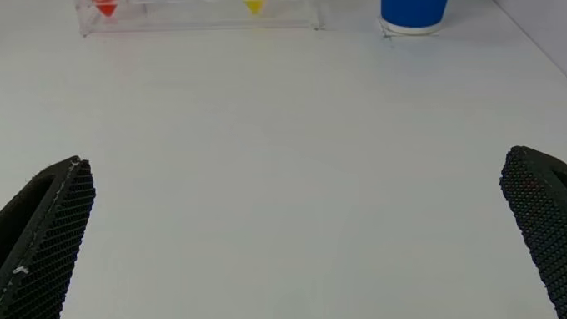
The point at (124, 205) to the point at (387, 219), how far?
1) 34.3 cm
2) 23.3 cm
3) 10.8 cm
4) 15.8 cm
4) 15.8 cm

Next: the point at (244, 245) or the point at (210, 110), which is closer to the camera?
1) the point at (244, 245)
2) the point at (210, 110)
1) the point at (244, 245)

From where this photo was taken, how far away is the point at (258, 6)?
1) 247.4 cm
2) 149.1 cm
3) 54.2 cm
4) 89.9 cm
3) 54.2 cm

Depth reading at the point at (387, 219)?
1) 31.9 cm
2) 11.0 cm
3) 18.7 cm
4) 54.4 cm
1) 31.9 cm

